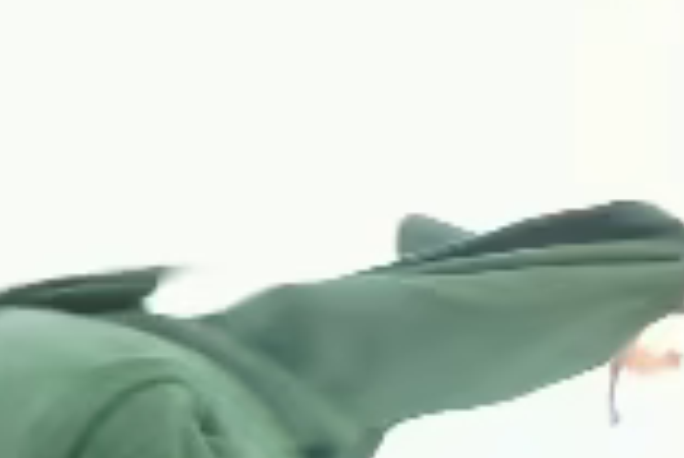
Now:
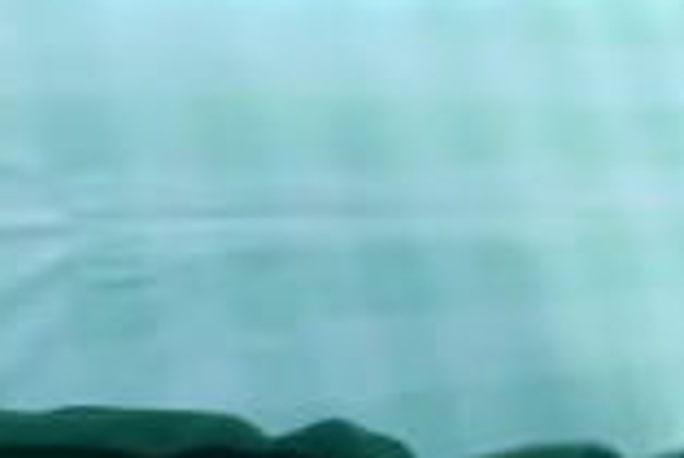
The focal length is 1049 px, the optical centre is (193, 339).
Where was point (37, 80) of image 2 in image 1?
out of view
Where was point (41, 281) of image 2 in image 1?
out of view
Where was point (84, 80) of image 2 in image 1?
out of view
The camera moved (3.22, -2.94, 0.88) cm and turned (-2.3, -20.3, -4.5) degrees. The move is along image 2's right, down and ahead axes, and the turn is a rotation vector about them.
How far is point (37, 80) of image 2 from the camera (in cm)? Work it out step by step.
Same point in image 1: out of view, so can't triangulate
Estimated depth ≈ 48.4 cm
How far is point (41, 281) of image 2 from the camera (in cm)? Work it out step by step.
Same point in image 1: out of view, so can't triangulate
Estimated depth ≈ 45.8 cm
